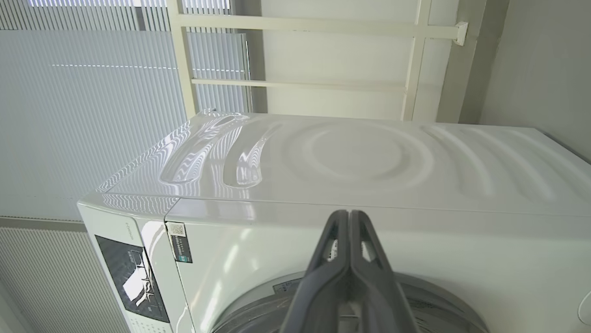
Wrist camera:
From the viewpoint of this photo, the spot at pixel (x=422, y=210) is 0.374 m away.
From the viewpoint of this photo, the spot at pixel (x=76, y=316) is 1.703 m away.
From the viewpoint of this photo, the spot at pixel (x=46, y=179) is 1.348 m away.
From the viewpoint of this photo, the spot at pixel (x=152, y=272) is 0.425 m away.
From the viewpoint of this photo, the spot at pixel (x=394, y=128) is 0.601 m away.
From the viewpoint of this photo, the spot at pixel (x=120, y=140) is 1.233 m away.
